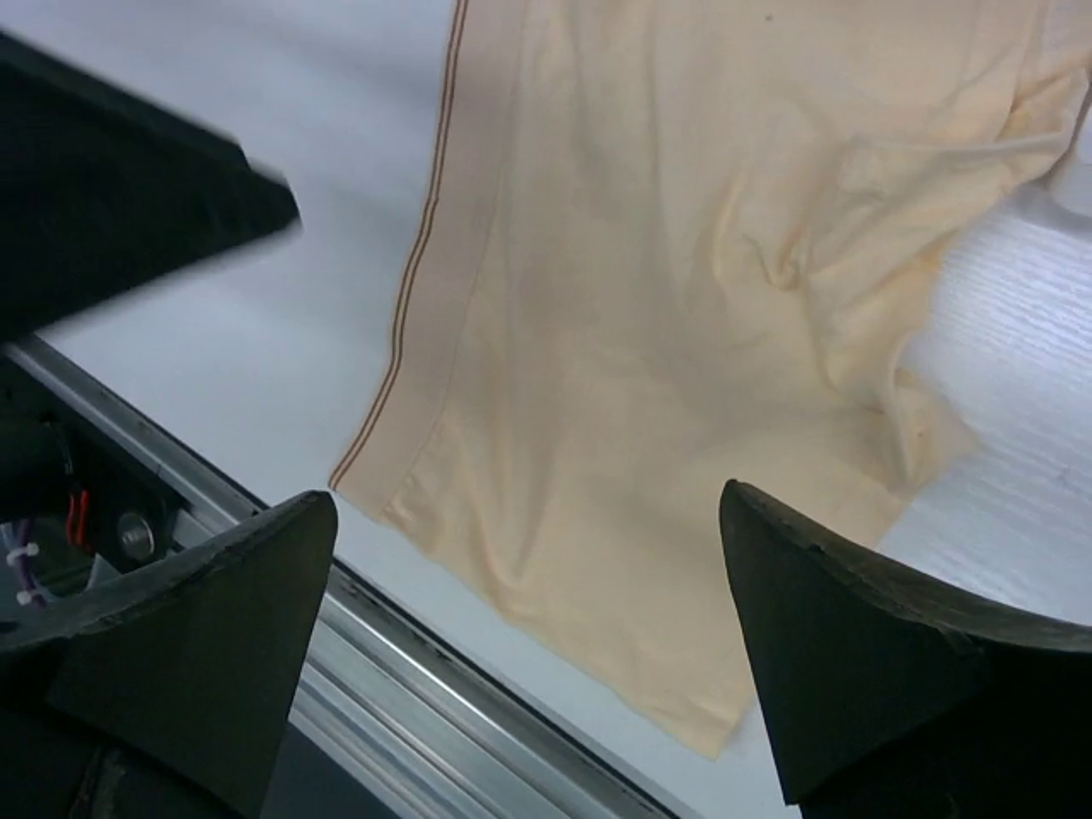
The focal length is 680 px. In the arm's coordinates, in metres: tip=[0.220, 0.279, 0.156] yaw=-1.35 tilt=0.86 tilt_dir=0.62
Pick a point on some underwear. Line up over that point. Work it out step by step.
Underwear: at (683, 290)
Where the gripper would land: (672, 432)
Gap right in the image ≈ 0.005 m
Gap up in the image ≈ 0.054 m
Image right, in the arm's axes = (cos(yaw), sin(yaw)) = (cos(-1.35), sin(-1.35)) = (0.219, -0.976)
Image up, in the arm's axes = (-sin(yaw), cos(yaw)) = (0.976, 0.219)
Move = gap right × image right + gap up × image up = 0.005 × (0.219, -0.976) + 0.054 × (0.976, 0.219) = (0.054, 0.007) m
New position = tip + move = (0.220, 0.279) + (0.054, 0.007) = (0.274, 0.286) m
Distance to move = √(0.054² + 0.007²) = 0.054 m
Already lined up (within 0.02 m)? 0.054 ≥ 0.02, so no
